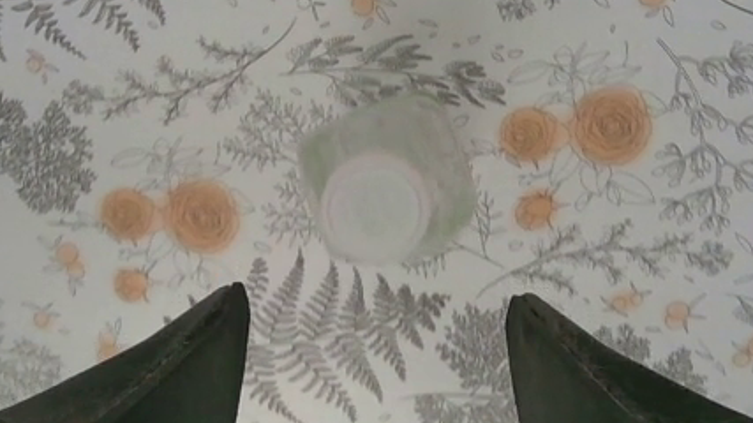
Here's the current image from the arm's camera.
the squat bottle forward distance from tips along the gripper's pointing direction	2.1 inches.
